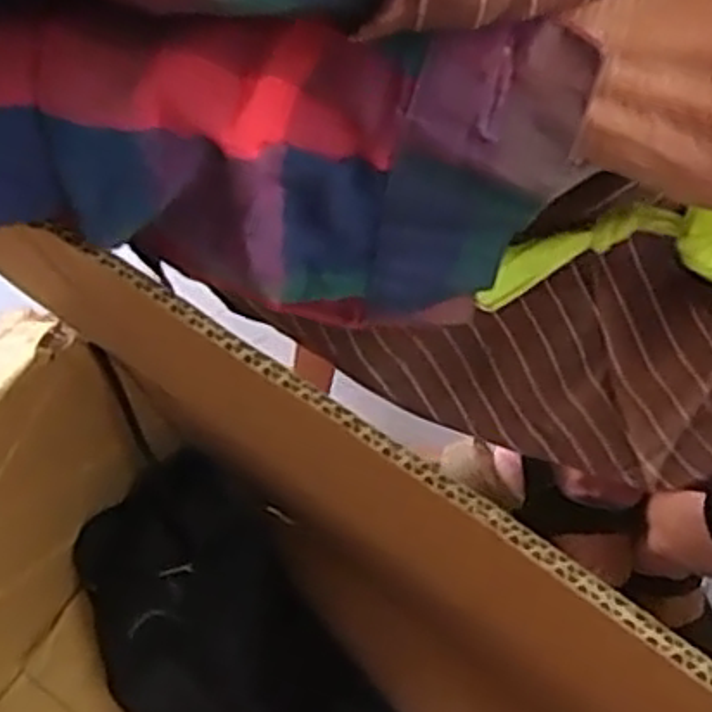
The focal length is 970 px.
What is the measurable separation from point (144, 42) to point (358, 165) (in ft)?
0.188

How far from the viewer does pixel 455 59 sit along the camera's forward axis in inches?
8.71

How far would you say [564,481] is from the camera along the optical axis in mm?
731

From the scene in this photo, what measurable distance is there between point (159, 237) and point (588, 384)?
0.603 ft

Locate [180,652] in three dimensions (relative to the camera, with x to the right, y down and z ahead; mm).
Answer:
(-113, 191, 617)

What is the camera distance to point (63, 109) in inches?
9.30

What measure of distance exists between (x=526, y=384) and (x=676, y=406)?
0.195ft

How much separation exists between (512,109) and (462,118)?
12mm

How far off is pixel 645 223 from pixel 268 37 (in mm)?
142

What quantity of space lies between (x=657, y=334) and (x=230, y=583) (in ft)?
1.186

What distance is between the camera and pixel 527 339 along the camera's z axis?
1.263 ft

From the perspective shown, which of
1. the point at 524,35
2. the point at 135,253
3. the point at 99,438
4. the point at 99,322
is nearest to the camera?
the point at 524,35

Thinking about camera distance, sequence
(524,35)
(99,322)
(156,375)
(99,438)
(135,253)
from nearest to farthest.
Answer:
(524,35) < (135,253) < (99,322) < (156,375) < (99,438)

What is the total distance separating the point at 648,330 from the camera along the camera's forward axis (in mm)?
371

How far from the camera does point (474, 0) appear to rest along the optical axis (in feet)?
0.614

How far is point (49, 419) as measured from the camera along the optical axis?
0.578 m

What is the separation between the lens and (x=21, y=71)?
0.238 m

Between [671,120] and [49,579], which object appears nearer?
[671,120]

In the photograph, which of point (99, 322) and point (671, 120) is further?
point (99, 322)

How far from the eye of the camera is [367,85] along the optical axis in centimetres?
22.7

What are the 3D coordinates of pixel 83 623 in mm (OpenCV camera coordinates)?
(-200, 196, 705)

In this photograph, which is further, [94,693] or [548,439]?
[94,693]

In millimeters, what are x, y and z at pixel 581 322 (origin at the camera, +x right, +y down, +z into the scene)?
(87, -13, 376)
